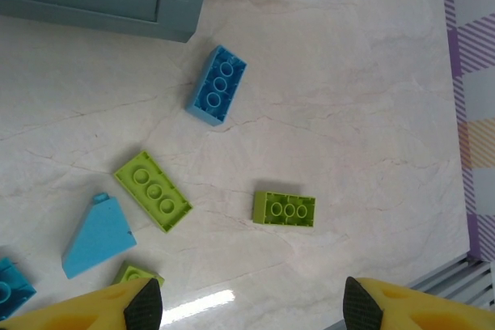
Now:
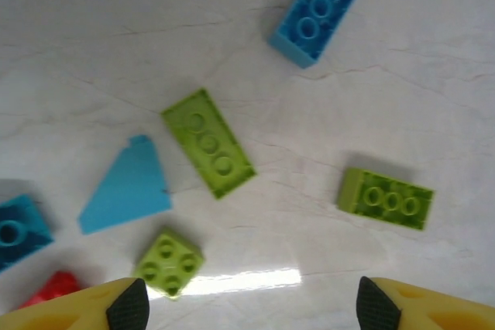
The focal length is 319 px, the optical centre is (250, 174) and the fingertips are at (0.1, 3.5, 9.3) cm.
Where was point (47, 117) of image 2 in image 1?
[14, 191]
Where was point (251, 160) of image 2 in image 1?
[186, 198]
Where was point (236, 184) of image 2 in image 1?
[178, 218]
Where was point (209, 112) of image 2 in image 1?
[150, 167]
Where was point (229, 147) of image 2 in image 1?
[169, 191]
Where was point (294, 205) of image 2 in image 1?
[222, 225]
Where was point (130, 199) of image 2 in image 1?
[103, 243]
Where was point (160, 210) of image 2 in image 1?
[128, 247]
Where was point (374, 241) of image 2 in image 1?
[282, 241]
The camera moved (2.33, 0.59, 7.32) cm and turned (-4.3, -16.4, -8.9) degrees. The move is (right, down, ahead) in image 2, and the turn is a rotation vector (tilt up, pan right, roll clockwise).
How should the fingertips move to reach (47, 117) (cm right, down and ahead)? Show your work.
Same point in image 1: (14, 191)
Lens distortion: small
Corrected for the turn = (14, 191) rotated by (4.3, 16.4, 8.9) degrees = (135, 141)
Shift in x = 135 − 47 = 88 px
Pixels from centre = 135 − 250 = -115 px
Depth = (focal length × move right − pixels from centre × move ahead) / shift = (319 × 2.33 − (-115) × 7.32) / 88 = (743.27 − (-841.8)) / 88 = 1585.07 / 88 = 18.0 cm
Right of the camera ≈ -11.6 cm
Down from the camera ≈ -3.3 cm
From the fingertips = (right, down, depth) − fingertips = (-11.6, -3.3, 18.0) − (0.1, 3.5, 9.3) = (-11.7, -6.8, 8.7) cm
Between the fingers? no
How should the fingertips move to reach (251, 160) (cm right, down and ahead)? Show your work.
Same point in image 1: (186, 198)
Lens distortion: small
Corrected for the turn = (186, 198) rotated by (4.3, 16.4, 8.9) degrees = (277, 171)
Shift in x = 277 − 251 = 26 px
Pixels from centre = 277 − 250 = 27 px
Depth = (focal length × move right − pixels from centre × move ahead) / shift = (319 × 2.33 − 27 × 7.32) / 26 = (743.27 − 197.64) / 26 = 545.63 / 26 = 21.0 cm
Right of the camera = (x − centre x) × depth / focal length = (251 − 250) × 21.0 / 319 = 0.1 cm
Down from the camera = (y − centre y) × depth / focal length = (160 − 174) × 21.0 / 319 = -0.9 cm
From the fingertips = (right, down, depth) − fingertips = (0.1, -0.9, 21.0) − (0.1, 3.5, 9.3) = (0.0, -4.4, 11.7) cm
Between the fingers? no
